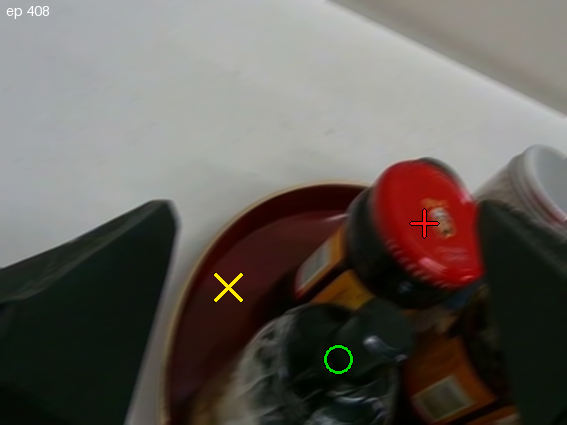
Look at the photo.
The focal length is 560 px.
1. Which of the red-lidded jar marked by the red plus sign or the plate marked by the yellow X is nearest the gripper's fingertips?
The red-lidded jar.
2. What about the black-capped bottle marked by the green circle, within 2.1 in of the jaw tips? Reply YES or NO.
NO.
